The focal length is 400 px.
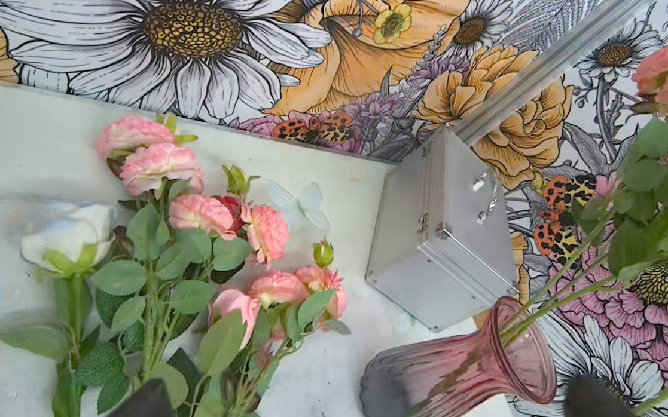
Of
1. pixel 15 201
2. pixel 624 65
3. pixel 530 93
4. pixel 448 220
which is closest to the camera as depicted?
pixel 15 201

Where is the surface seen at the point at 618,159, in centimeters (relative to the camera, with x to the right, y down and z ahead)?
(47.7, -7.8, 62.3)

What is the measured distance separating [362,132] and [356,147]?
0.155ft

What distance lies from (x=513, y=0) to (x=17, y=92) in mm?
632

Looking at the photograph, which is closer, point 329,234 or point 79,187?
point 79,187

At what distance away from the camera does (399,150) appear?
854 millimetres

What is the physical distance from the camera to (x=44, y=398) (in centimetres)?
35.0

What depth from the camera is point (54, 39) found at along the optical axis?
0.44 meters

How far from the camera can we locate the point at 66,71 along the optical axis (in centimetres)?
47.5

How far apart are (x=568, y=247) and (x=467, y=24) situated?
405mm

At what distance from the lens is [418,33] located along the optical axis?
0.56m

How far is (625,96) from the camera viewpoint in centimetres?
61.4

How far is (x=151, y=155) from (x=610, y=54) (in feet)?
2.37

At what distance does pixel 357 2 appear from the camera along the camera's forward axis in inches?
19.32

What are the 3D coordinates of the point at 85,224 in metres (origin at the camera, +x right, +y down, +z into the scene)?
(-0.209, 0.011, 0.371)

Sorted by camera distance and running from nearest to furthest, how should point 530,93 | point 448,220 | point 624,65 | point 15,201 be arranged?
point 15,201 < point 448,220 < point 624,65 < point 530,93

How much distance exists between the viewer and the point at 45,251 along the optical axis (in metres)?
0.36

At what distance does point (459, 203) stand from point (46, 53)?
528mm

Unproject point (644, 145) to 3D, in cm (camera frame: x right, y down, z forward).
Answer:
(31.4, -6.0, 37.1)

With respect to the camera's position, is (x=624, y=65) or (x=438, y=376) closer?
(x=438, y=376)

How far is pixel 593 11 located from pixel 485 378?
600 mm

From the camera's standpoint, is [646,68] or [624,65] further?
[624,65]

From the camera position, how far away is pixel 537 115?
0.73 metres
